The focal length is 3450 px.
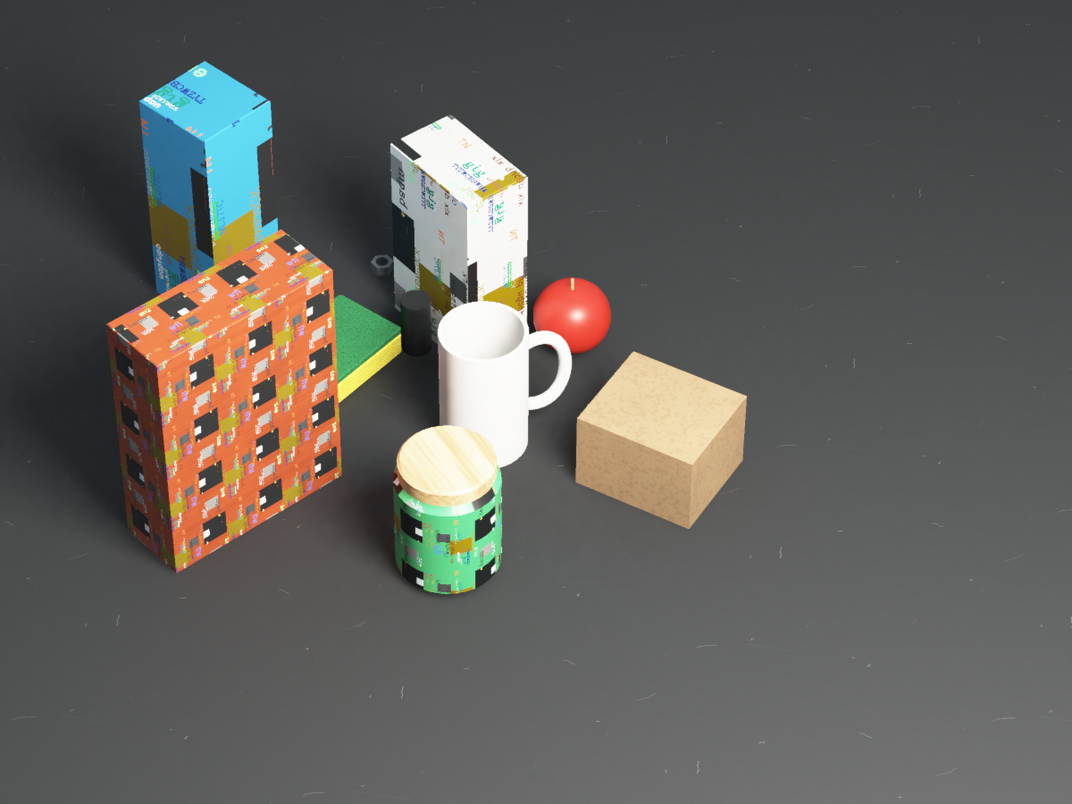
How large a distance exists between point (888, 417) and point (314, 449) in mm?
454

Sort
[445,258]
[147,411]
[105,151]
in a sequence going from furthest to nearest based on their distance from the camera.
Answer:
1. [105,151]
2. [445,258]
3. [147,411]

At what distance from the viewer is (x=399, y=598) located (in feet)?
8.386

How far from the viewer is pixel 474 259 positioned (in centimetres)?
266.0

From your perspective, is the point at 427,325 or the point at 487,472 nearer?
the point at 487,472

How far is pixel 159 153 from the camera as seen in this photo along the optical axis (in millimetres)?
2686

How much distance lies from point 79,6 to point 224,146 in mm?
488

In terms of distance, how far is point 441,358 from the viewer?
2.604 m

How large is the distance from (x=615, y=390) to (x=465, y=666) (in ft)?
0.839

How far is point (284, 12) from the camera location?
3078mm

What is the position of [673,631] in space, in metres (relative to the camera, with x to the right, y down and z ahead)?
(0.101, 0.168, 2.534)

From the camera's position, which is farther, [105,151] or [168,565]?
[105,151]

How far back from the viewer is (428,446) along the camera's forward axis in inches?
99.22

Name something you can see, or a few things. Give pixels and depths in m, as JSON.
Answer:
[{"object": "cylinder", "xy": [416, 322], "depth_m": 2.724}, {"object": "box", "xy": [457, 221], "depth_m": 2.640}]

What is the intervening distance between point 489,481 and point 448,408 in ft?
0.467

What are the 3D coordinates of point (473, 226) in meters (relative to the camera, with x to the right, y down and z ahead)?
(-0.047, -0.134, 2.637)

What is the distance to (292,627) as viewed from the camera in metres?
2.534

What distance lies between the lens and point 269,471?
2583 millimetres
